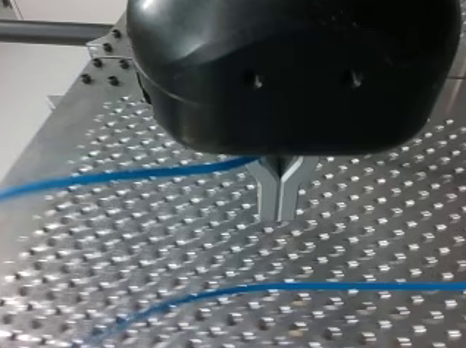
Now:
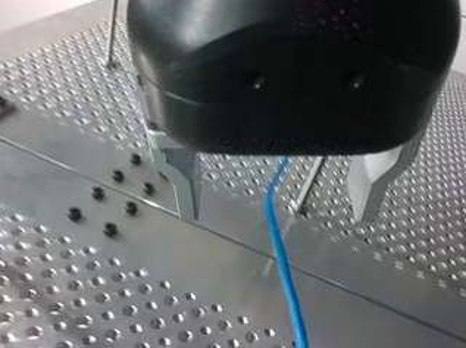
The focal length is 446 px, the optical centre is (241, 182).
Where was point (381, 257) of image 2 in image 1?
out of view
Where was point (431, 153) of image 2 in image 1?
out of view
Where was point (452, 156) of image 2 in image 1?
out of view
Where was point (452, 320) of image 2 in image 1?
out of view
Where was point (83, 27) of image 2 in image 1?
out of view
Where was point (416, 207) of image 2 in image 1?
out of view
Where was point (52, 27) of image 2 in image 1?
out of view
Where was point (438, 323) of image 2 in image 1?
out of view
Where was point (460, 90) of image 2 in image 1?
out of view
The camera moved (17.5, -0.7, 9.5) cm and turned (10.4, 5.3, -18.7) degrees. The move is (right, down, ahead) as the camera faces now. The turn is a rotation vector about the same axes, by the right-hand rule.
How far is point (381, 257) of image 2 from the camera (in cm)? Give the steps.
Same point in image 1: out of view, so can't triangulate
Estimated depth ≈ 40.0 cm
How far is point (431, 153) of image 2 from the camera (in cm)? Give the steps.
Same point in image 1: out of view, so can't triangulate
Estimated depth ≈ 59.3 cm
